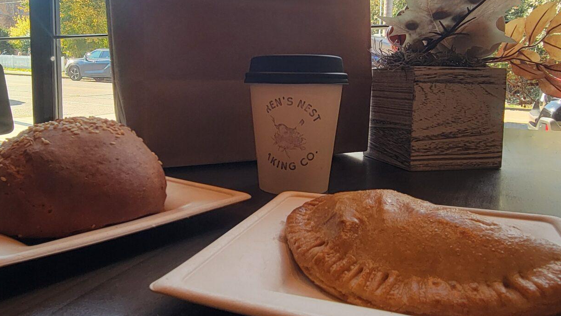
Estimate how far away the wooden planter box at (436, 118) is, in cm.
68.6
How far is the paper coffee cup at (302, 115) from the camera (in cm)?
52.0
